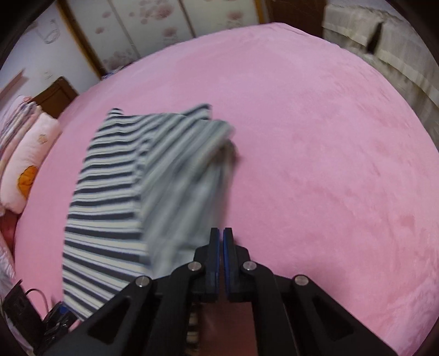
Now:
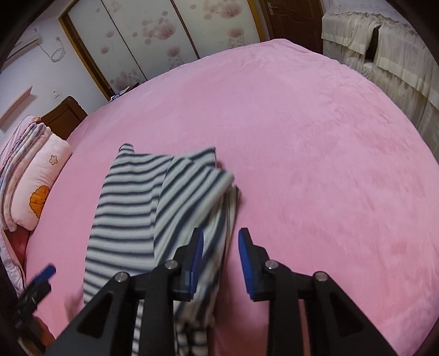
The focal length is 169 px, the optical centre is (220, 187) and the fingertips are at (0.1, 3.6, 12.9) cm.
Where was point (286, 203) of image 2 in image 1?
[288, 162]
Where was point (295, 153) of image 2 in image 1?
[296, 116]
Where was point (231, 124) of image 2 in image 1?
[228, 89]
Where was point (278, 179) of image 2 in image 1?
[279, 138]
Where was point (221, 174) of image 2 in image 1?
[219, 125]
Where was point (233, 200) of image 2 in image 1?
[229, 157]
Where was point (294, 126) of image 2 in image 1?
[294, 93]
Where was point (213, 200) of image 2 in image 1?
[208, 151]
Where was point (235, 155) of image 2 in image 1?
[232, 116]
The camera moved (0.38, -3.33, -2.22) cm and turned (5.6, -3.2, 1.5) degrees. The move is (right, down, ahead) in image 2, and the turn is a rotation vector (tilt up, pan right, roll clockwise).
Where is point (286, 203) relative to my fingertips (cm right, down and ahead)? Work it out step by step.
In image 1: (288, 162)
Lens distortion: too large to triangulate
Depth ~ 19.3 cm
Right of the camera ~ 8.0 cm
Down from the camera ~ 1.9 cm
From the fingertips = (right, down, depth) - fingertips = (8.0, 1.9, 19.3) - (0.1, 3.6, 12.9) = (7.9, -1.7, 6.4) cm
If I closed now, would that point be between the fingertips? no
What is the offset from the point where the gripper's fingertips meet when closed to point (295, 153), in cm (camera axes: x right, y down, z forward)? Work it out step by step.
In image 1: (296, 116)
Lens distortion: too large to triangulate
Depth ~ 23.1 cm
Right of the camera ~ 11.3 cm
Down from the camera ~ -5.1 cm
From the fingertips = (right, down, depth) - fingertips = (11.3, -5.1, 23.1) - (0.1, 3.6, 12.9) = (11.2, -8.7, 10.2) cm
If I closed now, would that point be between the fingertips? no
